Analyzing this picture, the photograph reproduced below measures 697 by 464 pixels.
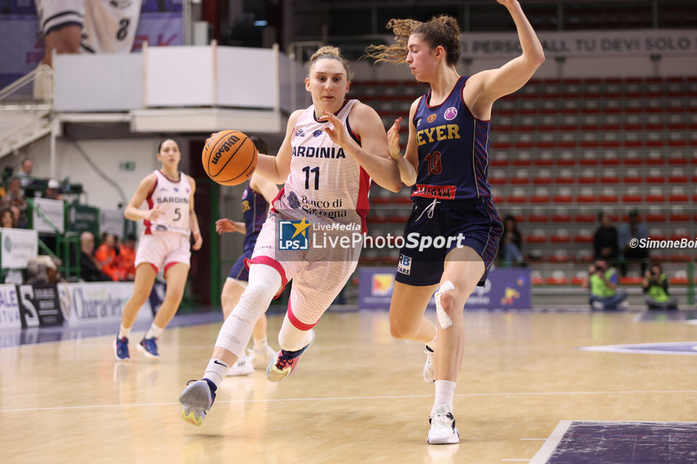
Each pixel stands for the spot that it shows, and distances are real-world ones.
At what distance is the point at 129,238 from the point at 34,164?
167 inches

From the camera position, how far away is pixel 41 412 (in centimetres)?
482

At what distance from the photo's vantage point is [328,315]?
1599 cm

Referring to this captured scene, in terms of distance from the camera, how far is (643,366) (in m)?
7.04

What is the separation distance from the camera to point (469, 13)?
2302 centimetres

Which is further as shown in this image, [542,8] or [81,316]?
[542,8]

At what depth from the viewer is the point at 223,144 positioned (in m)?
4.46

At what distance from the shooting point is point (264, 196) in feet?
22.2

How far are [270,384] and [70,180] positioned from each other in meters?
14.8

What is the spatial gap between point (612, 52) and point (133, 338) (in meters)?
17.7

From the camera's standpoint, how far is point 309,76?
453cm

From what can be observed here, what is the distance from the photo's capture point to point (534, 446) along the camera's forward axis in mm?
3706

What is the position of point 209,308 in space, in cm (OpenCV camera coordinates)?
(-339, 185, 1934)

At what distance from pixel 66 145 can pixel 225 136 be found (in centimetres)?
1598

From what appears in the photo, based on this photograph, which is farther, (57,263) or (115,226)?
(115,226)

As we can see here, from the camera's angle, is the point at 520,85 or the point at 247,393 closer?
the point at 520,85

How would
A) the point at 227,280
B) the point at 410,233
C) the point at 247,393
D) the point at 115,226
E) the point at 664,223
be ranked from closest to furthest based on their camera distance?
the point at 410,233 < the point at 247,393 < the point at 227,280 < the point at 115,226 < the point at 664,223

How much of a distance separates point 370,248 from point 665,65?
10597mm

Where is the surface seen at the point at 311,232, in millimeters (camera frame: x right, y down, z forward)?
(-205, 2, 4429)

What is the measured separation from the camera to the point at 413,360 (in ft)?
25.4

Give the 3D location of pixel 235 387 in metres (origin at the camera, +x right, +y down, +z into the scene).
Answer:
(-0.85, 1.16, 5.93)

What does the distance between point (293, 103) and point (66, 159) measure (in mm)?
5659

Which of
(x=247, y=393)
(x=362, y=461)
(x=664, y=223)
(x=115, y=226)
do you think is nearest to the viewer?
(x=362, y=461)
